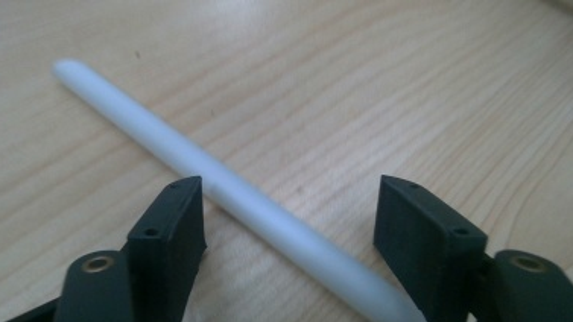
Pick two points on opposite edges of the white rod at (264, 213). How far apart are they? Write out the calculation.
Real size ≈ 1.2 cm
Edges: (253, 230), (273, 201)
Size in pixels = sqrt((273 - 253)^2 + (230 - 201)^2) = 35 px
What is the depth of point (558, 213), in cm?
11.7
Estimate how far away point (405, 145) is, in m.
0.129
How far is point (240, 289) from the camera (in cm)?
10.8
